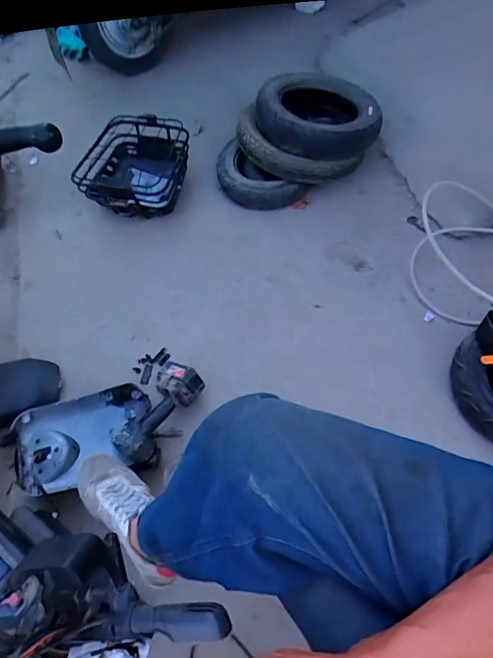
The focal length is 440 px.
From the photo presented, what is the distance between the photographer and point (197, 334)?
3.793 ft

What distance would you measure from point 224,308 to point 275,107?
1.771 ft

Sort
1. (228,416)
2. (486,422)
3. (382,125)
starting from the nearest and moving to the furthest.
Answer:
1. (228,416)
2. (486,422)
3. (382,125)

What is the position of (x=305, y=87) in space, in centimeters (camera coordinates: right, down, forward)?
(17.0, -69.9, 128.8)

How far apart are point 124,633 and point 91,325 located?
34.55 inches

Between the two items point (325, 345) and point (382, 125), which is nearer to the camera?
point (325, 345)

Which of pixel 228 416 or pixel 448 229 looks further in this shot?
pixel 448 229

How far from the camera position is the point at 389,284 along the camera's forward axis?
1256mm

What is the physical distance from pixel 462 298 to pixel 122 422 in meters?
0.94

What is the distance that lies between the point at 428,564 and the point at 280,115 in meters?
1.09

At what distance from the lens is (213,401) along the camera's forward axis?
3.532 ft

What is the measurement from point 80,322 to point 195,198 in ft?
1.58

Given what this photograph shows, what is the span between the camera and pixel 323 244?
4.262 ft

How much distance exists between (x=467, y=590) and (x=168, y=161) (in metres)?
1.26

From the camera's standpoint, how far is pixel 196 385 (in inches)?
39.84

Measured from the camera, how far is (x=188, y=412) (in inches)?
41.46

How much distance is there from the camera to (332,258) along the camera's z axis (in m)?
1.29

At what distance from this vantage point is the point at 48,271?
4.042 feet

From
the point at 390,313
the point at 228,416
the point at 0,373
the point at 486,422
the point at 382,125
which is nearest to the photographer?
the point at 228,416

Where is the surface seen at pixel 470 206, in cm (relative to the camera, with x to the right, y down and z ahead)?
(63.1, -34.5, 125.3)

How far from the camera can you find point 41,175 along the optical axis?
4.565ft

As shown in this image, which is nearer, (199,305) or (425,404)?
(425,404)

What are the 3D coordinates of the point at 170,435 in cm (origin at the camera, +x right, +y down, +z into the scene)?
(-17.5, 24.6, 102.5)
